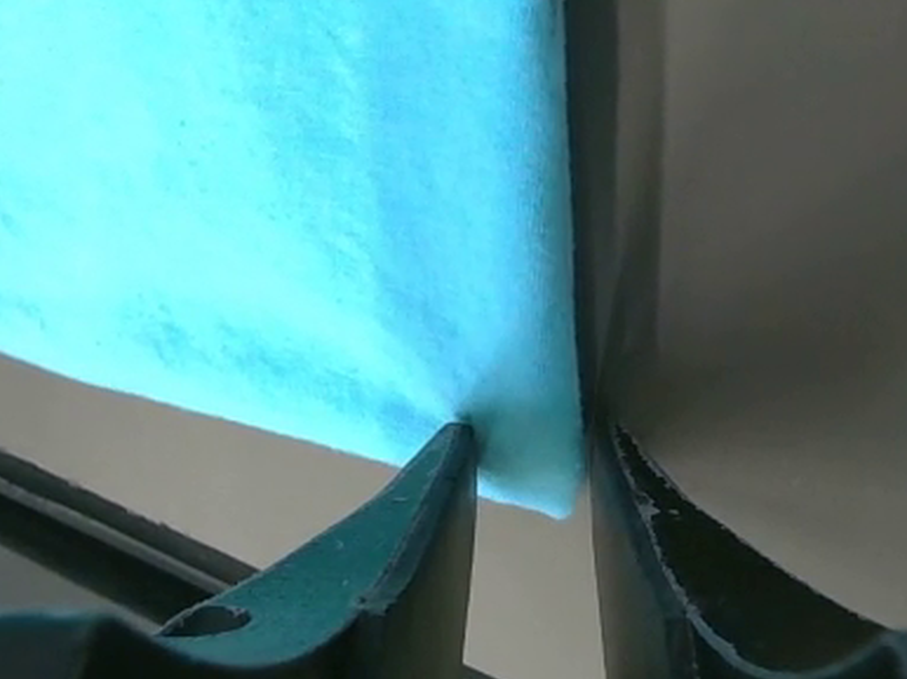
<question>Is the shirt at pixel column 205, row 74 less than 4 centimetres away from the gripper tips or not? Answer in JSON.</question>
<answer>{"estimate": false}</answer>
